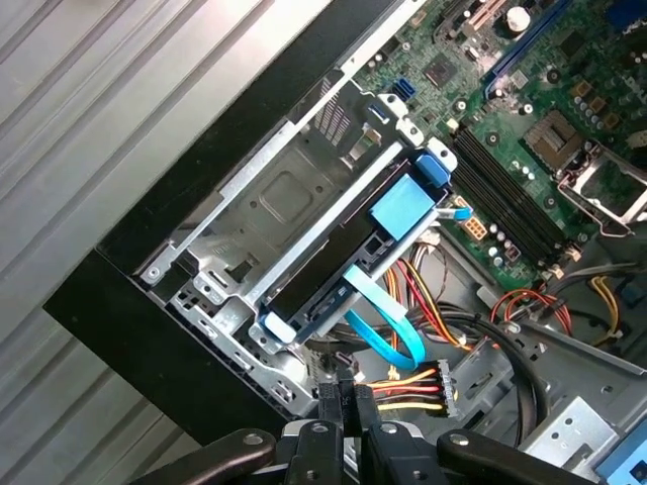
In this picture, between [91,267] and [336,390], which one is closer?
[336,390]

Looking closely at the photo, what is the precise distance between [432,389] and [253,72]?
0.288m

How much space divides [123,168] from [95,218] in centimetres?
4.9

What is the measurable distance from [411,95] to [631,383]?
9.65 inches

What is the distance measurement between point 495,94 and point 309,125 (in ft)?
0.509

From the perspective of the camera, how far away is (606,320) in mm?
365

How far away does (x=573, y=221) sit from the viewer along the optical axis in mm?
347

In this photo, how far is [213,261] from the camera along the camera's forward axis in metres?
0.215

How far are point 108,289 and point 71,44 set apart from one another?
268 millimetres

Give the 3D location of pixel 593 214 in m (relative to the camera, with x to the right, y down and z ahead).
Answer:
(0.229, -0.028, 0.335)

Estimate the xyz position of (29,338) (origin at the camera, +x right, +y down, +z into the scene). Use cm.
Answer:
(-25.3, 7.8, 34.0)

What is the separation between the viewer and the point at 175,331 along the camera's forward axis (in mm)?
172

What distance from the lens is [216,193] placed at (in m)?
0.176

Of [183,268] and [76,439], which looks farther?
[76,439]

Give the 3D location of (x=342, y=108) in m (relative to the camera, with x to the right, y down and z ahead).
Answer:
(0.011, -0.082, 0.234)

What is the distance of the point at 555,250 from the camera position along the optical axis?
1.116 ft

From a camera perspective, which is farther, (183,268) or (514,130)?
(514,130)

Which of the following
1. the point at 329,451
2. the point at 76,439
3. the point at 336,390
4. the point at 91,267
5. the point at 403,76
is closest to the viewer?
the point at 329,451

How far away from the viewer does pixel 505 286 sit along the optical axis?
346 mm

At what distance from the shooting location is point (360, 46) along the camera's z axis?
176 mm

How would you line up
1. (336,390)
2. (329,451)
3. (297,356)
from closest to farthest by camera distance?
(329,451) → (336,390) → (297,356)

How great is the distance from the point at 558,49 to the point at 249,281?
32.5 centimetres

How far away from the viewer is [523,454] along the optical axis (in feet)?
0.330
